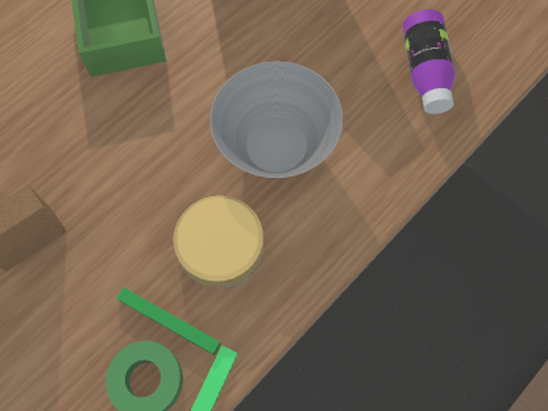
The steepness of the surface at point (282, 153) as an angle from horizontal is 0 deg.
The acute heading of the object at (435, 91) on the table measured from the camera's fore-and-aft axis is 2 deg.
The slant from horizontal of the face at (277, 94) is 61 deg.
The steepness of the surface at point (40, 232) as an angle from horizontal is 90 deg.
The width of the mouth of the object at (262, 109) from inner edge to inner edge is 127 mm.
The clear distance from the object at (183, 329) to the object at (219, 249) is 39 mm.
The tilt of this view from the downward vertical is 21 deg.
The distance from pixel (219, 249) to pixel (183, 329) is 81 mm.
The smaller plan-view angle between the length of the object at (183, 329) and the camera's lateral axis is 29 deg.
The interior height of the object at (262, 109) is 58 mm.
